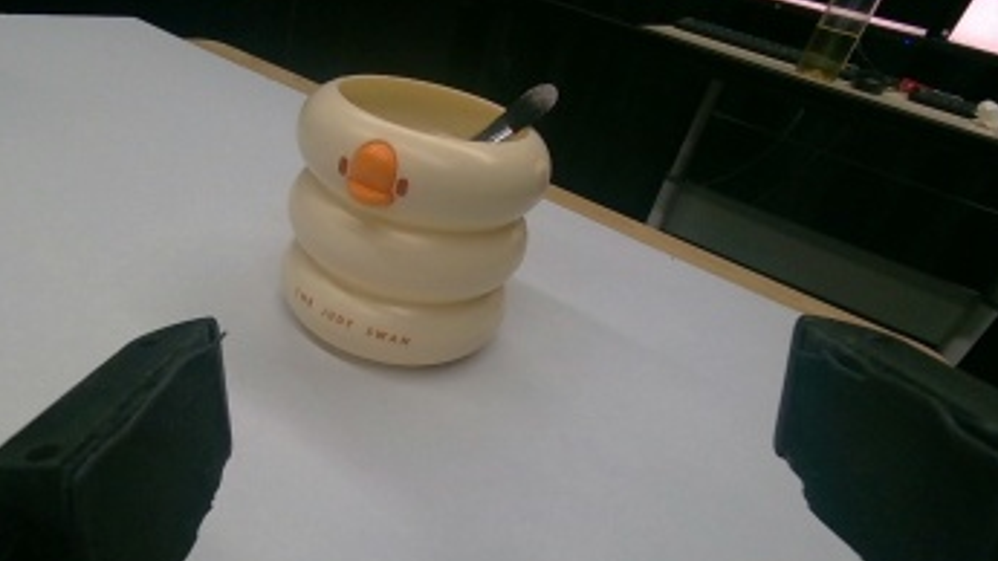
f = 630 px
(1) If the camera stays put, does the bottle need to go right or left to end up horizontally centred?
Solution: Left
(2) Looking at the gripper camera image, is the holder near (412, 224) narrower than 5 cm? Write 1 for yes and 0 for no.
Solution: 0
(3) Toward which side of the frame must the holder near (412, 224) be moved to get to the bottle? Say left or right.
Solution: Right
